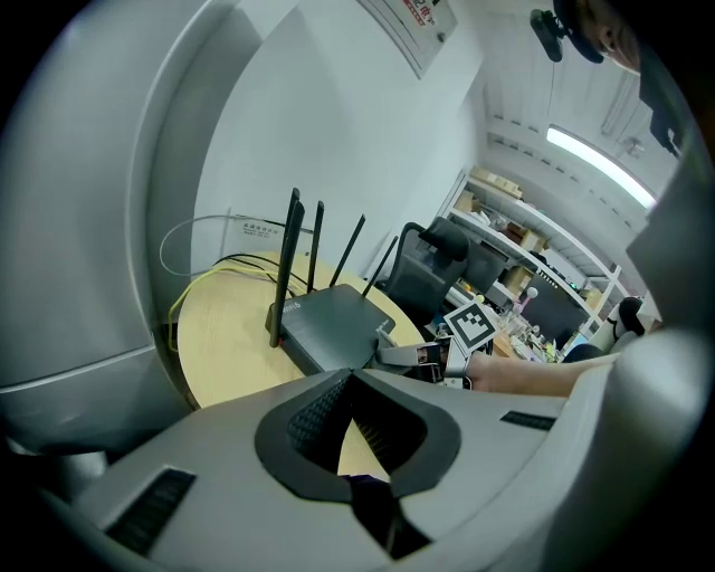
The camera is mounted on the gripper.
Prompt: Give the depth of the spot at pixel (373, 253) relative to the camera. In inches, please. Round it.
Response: Approximately 40 in

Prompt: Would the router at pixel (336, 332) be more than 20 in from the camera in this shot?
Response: No

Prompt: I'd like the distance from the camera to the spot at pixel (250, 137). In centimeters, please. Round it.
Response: Approximately 31 cm

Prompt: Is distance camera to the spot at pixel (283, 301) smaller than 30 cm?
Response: Yes

